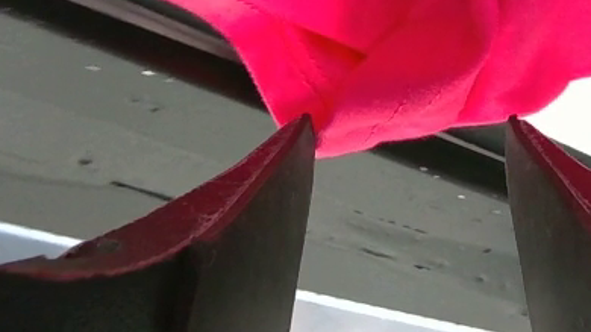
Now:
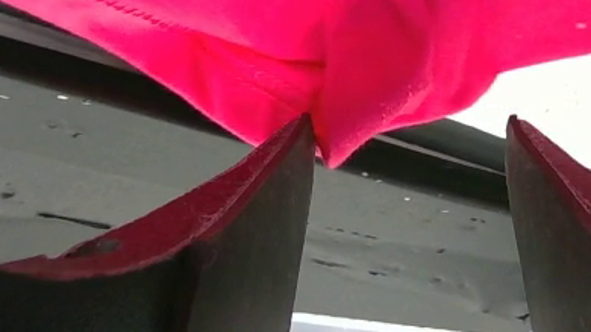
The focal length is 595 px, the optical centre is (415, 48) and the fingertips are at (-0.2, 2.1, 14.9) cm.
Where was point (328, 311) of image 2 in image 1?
[369, 300]
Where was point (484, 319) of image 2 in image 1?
[519, 321]
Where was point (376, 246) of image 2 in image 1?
[424, 240]
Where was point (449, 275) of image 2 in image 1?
[491, 275]
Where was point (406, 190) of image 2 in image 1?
[462, 188]
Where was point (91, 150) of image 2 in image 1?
[166, 125]
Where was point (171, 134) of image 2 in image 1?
[240, 115]
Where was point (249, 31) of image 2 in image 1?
[331, 20]
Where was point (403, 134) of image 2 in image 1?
[464, 133]
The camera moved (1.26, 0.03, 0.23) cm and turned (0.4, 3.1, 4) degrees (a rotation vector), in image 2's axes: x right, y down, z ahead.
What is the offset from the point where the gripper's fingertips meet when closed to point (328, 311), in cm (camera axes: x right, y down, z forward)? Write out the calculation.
In image 1: (369, 300)
Lens distortion: small
Corrected for the turn = (369, 300) rotated by (-0.4, -3.1, -4) degrees = (354, 310)
Shift in x = 354 − 328 = 26 px
Pixels from centre = 354 − 415 = -61 px
Depth = (focal length × move right − pixels from centre × move ahead) ÷ shift = (595 × 1.26 − (-61) × 0.23) ÷ 26 = (749.7 − (-14.03)) ÷ 26 = 763.73 ÷ 26 = 29.4 cm
Right of the camera = (x − centre x) × depth ÷ focal length = (328 − 415) × 29.4 ÷ 595 = -4.3 cm
Down from the camera = (y − centre y) × depth ÷ focal length = (311 − 48) × 29.4 ÷ 595 = 13.0 cm
Offset = (right, down, depth) − fingertips = (-4.3, 13.0, 29.4) − (-0.2, 2.1, 14.9) = (-4.1, 10.9, 14.5) cm
Between the fingers? no
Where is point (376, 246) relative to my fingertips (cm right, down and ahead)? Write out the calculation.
In image 1: (424, 240)
Lens distortion: small
Corrected for the turn = (424, 240) rotated by (-0.4, -3.1, -4) degrees = (405, 245)
Shift in x = 405 − 376 = 29 px
Pixels from centre = 405 − 415 = -10 px
Depth = (focal length × move right − pixels from centre × move ahead) ÷ shift = (595 × 1.26 − (-10) × 0.23) ÷ 29 = (749.7 − (-2.3)) ÷ 29 = 752 ÷ 29 = 25.9 cm
Right of the camera = (x − centre x) × depth ÷ focal length = (376 − 415) × 25.9 ÷ 595 = -1.7 cm
Down from the camera = (y − centre y) × depth ÷ focal length = (246 − 48) × 25.9 ÷ 595 = 8.6 cm
Offset = (right, down, depth) − fingertips = (-1.7, 8.6, 25.9) − (-0.2, 2.1, 14.9) = (-1.5, 6.5, 11.0) cm
Between the fingers? no
